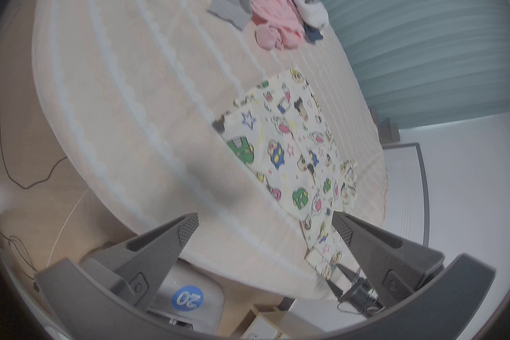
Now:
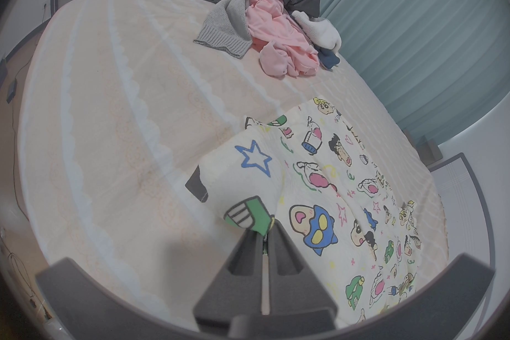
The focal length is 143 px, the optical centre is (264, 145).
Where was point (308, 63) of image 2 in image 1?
[293, 40]
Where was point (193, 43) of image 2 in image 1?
[206, 13]
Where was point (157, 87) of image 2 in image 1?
[188, 52]
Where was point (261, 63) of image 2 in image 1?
[256, 36]
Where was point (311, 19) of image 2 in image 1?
[306, 1]
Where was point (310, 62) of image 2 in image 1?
[294, 39]
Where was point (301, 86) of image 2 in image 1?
[283, 57]
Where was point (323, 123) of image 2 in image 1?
[293, 89]
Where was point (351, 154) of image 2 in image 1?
[309, 113]
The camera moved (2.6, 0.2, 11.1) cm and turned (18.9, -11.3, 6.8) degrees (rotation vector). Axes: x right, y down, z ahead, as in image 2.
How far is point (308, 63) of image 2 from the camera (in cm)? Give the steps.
Same point in image 1: (293, 40)
Lens distortion: too large to triangulate
Depth: about 27.8 cm
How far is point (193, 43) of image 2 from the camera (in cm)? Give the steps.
Same point in image 1: (206, 13)
Lens distortion: too large to triangulate
Depth: about 18.6 cm
